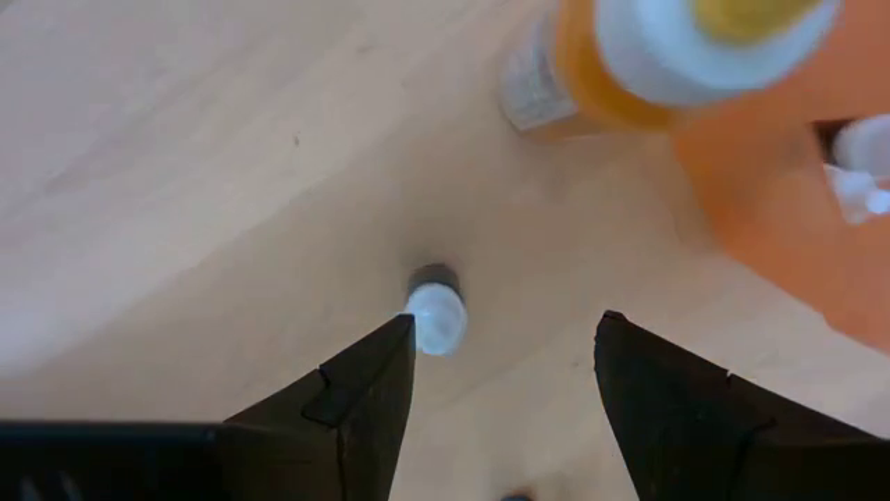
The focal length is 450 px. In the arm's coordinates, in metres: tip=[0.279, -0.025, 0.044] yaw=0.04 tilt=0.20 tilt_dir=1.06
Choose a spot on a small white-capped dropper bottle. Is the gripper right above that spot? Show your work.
Small white-capped dropper bottle: pixel (435, 312)
Going straight down, the gripper lands at: (463, 284)
Error right in the image ≈ -0.012 m
Error up in the image ≈ -0.003 m
Image right, in the arm's axes = (cos(yaw), sin(yaw)) = (cos(0.04), sin(0.04)) = (0.999, 0.040)
Image up, in the arm's axes = (-sin(yaw), cos(yaw)) = (-0.040, 0.999)
Move = error right × image right + error up × image up = -0.012 × (0.999, 0.040) + (-0.003) × (-0.040, 0.999) = (-0.012, -0.003) m
New position = tip + move = (0.279, -0.025) + (-0.012, -0.003) = (0.267, -0.028) m
Length of the move = √((-0.012)² + (-0.003)²) = 0.012 m
Lined up (within 0.02 m)? 0.012 < 0.02, so yes
